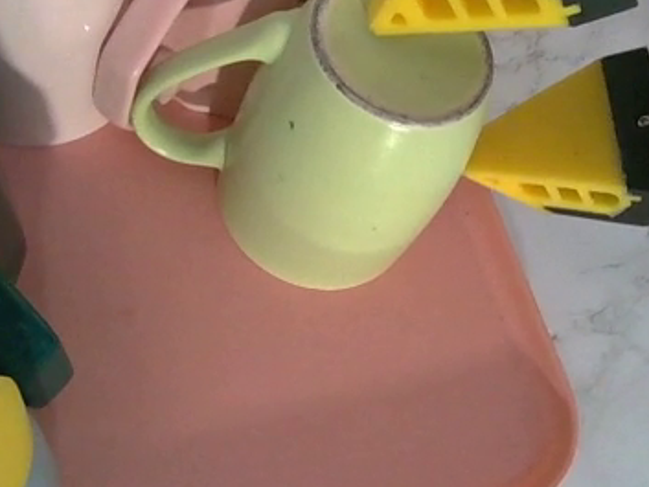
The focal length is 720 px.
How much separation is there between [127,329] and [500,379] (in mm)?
144

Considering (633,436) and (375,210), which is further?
(633,436)

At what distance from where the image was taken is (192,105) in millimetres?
288

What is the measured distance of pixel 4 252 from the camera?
0.232 m

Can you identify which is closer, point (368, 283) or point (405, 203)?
point (405, 203)

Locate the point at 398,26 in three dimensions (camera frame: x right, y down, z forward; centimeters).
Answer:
(2.0, -6.0, 19.5)

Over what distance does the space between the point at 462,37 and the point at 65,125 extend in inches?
5.86

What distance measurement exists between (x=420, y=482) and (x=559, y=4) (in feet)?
0.570

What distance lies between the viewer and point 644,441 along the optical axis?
297 mm

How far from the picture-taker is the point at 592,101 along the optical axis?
0.794 feet

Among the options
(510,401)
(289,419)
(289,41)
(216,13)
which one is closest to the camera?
(289,41)

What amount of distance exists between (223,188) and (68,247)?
0.059 meters

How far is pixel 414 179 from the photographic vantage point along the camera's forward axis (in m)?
0.218

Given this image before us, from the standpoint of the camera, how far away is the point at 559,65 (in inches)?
14.54

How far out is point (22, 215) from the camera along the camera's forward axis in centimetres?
26.2

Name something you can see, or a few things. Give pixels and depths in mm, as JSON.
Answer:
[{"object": "pale green ceramic mug", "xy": [339, 173], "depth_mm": 219}]

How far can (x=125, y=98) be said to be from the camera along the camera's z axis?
9.58 inches

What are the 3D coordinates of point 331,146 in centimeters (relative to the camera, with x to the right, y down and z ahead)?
(0.2, -2.9, 21.2)
